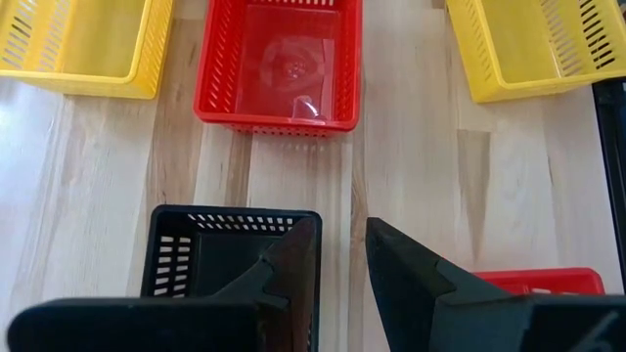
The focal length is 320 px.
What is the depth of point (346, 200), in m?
0.273
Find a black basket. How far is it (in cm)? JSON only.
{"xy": [209, 241], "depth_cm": 26.0}
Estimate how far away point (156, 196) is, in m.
0.268
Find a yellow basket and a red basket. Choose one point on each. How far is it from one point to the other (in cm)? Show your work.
Yellow basket: pixel (83, 45), depth ≈ 29.3 cm
Red basket: pixel (279, 87), depth ≈ 29.1 cm
Difference in the image plane ≈ 18.9 cm
Depth difference = 29.3 − 29.1 = 0.2 cm
Total distance = √(difference in the image plane² + depth difference²) = √(18.9² + 0.2²) = 18.9 cm
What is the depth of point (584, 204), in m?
0.279
